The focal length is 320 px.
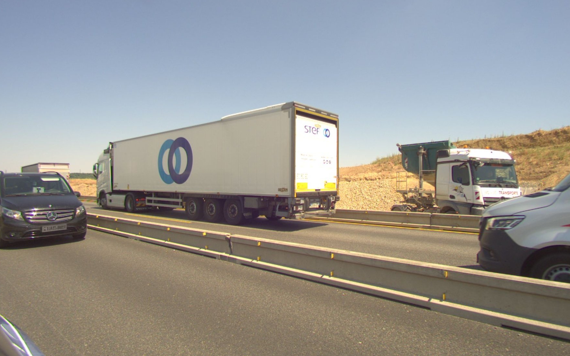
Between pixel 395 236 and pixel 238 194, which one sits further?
pixel 238 194

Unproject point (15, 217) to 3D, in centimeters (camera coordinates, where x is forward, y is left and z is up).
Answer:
(865, 737, -104)

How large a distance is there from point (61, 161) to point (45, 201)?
2599 cm

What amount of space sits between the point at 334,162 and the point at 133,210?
1178 centimetres

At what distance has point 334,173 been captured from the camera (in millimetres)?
9891

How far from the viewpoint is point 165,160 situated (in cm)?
1469

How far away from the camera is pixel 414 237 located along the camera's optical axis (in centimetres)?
902

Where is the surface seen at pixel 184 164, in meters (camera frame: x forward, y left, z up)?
(13.59, 4.28, 0.54)

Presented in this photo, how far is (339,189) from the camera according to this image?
1006 cm

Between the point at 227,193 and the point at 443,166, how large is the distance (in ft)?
30.2

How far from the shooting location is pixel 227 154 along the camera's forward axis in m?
11.8

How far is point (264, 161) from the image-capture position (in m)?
10.5

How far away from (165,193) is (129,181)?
3.51 metres

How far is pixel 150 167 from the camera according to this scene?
15520 millimetres

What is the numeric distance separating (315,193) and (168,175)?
8106 mm

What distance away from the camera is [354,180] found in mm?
10947

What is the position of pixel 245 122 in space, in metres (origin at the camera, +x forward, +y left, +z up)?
(11.18, 1.40, 1.87)

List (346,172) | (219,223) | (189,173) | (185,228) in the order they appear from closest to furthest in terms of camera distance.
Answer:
(346,172) < (185,228) < (219,223) < (189,173)

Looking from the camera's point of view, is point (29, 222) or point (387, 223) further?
point (387, 223)

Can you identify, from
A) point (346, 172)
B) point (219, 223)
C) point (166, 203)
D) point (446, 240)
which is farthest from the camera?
point (166, 203)

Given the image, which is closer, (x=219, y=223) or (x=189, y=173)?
(x=219, y=223)

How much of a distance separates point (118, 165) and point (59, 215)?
32.2ft

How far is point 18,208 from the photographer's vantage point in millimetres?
8717
